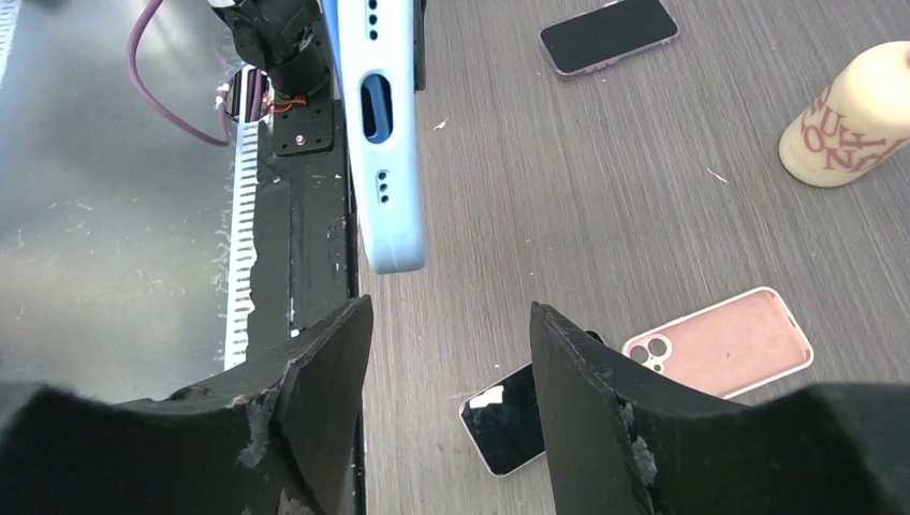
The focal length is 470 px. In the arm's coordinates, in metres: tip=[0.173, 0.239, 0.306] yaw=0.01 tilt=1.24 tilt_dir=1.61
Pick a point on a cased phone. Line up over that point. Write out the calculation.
Cased phone: pixel (373, 21)
Where the gripper would land: (448, 311)
Offset right in the image ≈ -0.004 m
Offset up in the image ≈ 0.027 m
Image right, in the arm's axes = (cos(yaw), sin(yaw)) = (cos(0.01), sin(0.01)) = (1.000, 0.010)
Image up, in the arm's axes = (-sin(yaw), cos(yaw)) = (-0.010, 1.000)
Move = offset right * image right + offset up * image up = -0.004 * (1.000, 0.010) + 0.027 * (-0.010, 1.000) = (-0.004, 0.027) m
Target = tip + move = (0.173, 0.239) + (-0.004, 0.027) = (0.169, 0.266) m
Distance to move = sqrt((-0.004)^2 + 0.027^2) = 0.027 m
Lined up before moving (within 0.02 m)? 0.027 >= 0.02, so no
